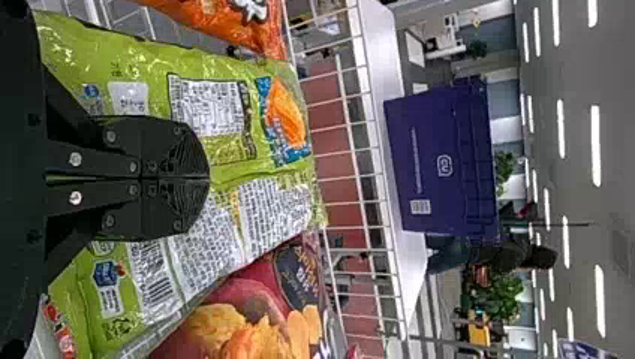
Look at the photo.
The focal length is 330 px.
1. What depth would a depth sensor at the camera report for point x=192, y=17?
214 mm or so.
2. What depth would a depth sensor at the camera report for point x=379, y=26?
1172 mm or so.
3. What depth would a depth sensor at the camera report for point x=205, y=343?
190 mm or so.
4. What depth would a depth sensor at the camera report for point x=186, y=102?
180 mm or so.
